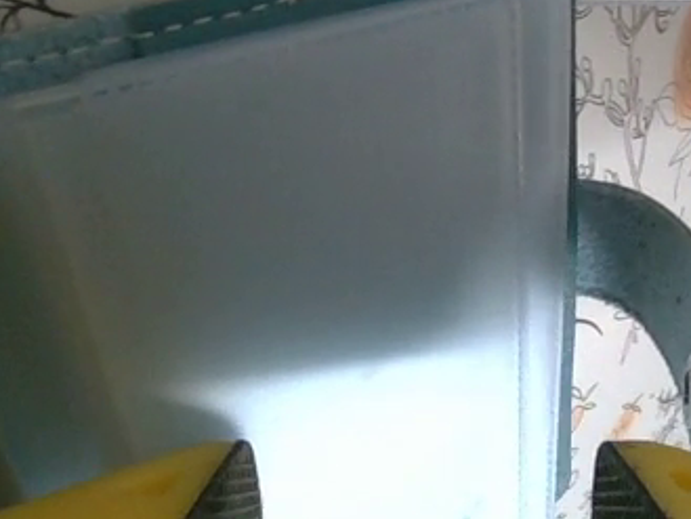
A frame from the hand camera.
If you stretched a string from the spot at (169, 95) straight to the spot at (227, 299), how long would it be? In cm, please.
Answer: I'd say 2 cm.
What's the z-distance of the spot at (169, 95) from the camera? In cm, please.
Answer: Depth: 7 cm.
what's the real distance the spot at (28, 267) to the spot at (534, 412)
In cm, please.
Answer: approx 8 cm
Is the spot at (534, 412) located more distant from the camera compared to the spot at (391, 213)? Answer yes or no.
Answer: yes
